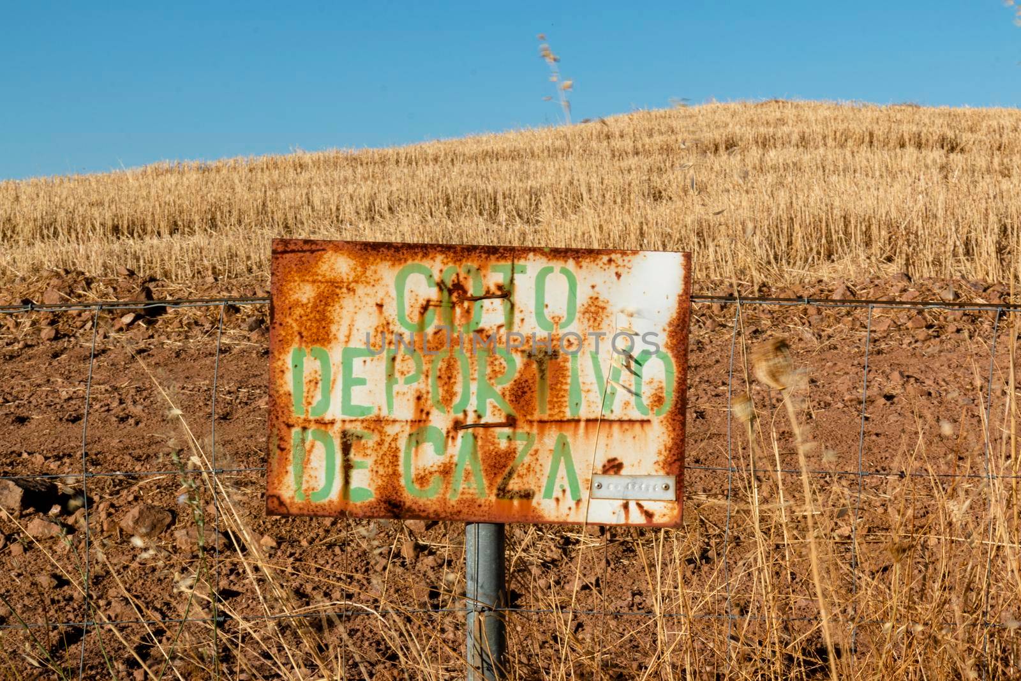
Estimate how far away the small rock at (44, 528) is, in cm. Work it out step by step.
Endpoints: (27, 525), (63, 533)
Real size ≈ 13.9 cm
Apparent size = √((63 - 27)² + (533 - 525)²) = 37 px
Focal length ≈ 920 px
Depth = focal length · real size / apparent size = 920 · 13.9 / 37 = 345.6 cm
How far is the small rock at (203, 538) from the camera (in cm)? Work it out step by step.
Endpoints: (174, 540), (226, 538)
Real size ≈ 19.0 cm
Apparent size = √((226 - 174)² + (540 - 538)²) = 52 px
Depth = focal length · real size / apparent size = 920 · 19.0 / 52 = 336.2 cm
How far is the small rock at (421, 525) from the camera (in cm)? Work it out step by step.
Endpoints: (404, 523), (434, 524)
Real size ≈ 11.6 cm
Apparent size = √((434 - 404)² + (524 - 523)²) = 30 px
Depth = focal length · real size / apparent size = 920 · 11.6 / 30 = 355.7 cm
